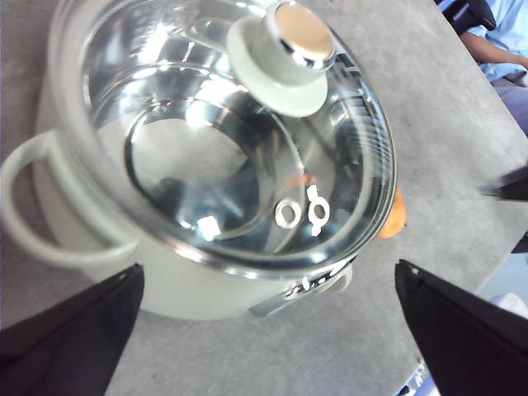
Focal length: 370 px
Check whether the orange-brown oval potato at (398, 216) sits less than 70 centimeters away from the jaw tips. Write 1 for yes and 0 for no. 1
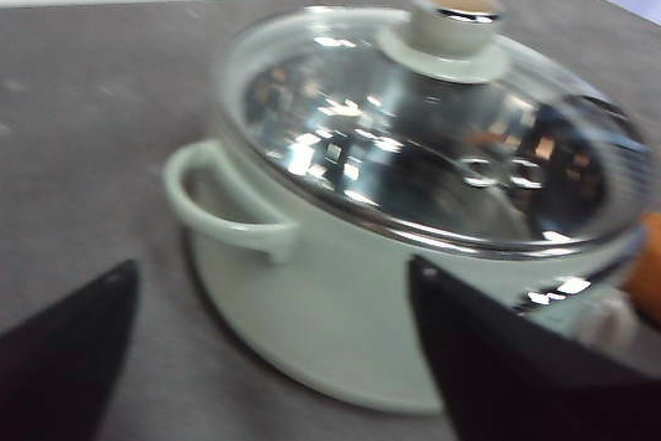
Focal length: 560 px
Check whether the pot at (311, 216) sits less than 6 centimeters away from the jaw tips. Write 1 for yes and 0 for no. 0
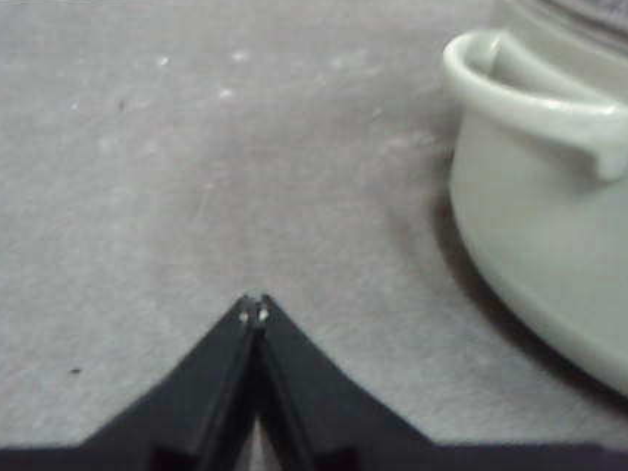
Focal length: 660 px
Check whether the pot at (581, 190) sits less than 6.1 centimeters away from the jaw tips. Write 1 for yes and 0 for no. 0
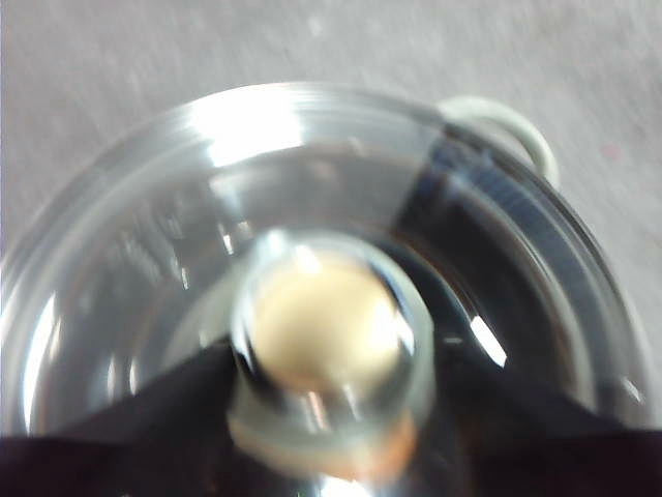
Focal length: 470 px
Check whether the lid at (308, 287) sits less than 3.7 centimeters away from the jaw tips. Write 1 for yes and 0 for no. 1
